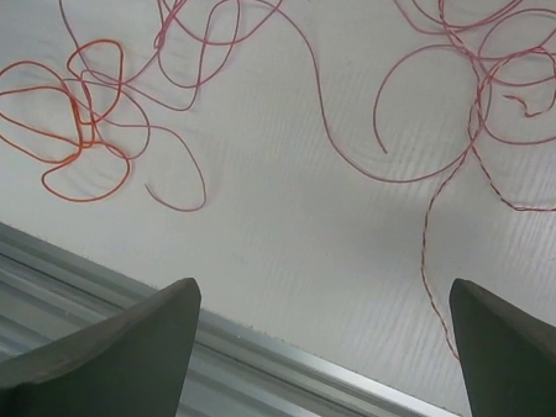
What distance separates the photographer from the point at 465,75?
0.283 m

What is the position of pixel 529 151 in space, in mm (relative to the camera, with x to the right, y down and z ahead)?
(148, -34, 272)

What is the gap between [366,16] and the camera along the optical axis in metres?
0.303

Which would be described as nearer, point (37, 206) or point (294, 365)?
point (294, 365)

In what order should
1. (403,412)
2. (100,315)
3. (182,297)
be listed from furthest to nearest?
(100,315) > (403,412) > (182,297)

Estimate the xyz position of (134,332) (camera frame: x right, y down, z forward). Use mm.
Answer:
(-30, 26, 103)

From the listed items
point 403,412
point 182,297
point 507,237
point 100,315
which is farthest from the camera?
point 100,315

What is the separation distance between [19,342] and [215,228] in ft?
0.712

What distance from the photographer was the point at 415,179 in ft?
0.973

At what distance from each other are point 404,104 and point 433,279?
0.366 feet

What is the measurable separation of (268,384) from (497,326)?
0.268 m

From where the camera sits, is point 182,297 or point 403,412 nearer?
point 182,297

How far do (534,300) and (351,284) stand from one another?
11.4cm

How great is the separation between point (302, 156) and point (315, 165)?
0.038 feet

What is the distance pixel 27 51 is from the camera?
401 mm

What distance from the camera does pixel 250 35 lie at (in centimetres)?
33.1

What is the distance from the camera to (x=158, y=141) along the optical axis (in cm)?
36.3

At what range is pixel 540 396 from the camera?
0.268 feet

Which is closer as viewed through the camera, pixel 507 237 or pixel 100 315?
pixel 507 237

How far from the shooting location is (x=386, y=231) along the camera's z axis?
12.04 inches

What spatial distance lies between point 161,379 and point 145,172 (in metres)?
0.269

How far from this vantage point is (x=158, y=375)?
117 mm

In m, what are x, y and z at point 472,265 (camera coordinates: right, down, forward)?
(0.121, 0.035, 0.287)
